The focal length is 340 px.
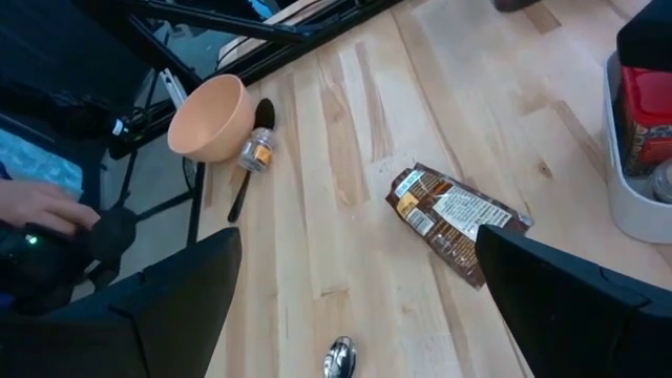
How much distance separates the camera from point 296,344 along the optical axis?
1.159ft

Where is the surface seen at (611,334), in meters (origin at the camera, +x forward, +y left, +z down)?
(0.062, -0.051, 0.027)

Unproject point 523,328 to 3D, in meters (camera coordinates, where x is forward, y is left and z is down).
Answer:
(0.086, -0.048, 0.036)

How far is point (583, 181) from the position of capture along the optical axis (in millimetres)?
299

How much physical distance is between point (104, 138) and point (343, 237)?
24.11 inches

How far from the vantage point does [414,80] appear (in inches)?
17.76

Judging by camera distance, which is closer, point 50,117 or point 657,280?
point 657,280

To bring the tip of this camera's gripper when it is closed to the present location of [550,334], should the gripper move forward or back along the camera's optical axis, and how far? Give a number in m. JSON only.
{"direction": "back", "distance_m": 0.032}

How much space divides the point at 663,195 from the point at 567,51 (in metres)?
0.211

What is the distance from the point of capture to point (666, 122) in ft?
0.710

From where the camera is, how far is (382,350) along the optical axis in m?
0.312

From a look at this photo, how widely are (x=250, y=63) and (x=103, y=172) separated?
261.8cm

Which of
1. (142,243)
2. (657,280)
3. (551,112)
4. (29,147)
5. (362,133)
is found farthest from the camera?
(29,147)

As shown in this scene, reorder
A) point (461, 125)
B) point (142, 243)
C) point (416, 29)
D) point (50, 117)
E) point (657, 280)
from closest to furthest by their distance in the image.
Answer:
point (657, 280) < point (461, 125) < point (416, 29) < point (50, 117) < point (142, 243)

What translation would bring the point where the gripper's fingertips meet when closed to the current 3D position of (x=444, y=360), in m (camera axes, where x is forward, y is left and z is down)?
(0.176, -0.082, 0.127)

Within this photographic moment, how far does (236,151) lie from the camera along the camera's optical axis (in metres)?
0.528

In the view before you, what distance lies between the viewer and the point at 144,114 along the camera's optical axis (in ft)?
2.489

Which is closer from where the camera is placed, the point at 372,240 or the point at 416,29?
the point at 372,240

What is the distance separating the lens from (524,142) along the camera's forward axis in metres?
0.340

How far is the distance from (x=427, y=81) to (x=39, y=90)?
684 mm

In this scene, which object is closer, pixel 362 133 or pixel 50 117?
pixel 362 133

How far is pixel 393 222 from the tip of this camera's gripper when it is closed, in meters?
0.265

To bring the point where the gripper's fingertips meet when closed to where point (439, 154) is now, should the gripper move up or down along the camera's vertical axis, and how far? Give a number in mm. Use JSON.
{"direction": "up", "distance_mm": 54}

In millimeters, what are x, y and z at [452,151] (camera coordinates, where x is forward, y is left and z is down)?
(375, -129, -39)

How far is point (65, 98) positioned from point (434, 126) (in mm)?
678

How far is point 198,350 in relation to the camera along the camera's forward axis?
0.081 meters

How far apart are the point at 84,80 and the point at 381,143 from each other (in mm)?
3095
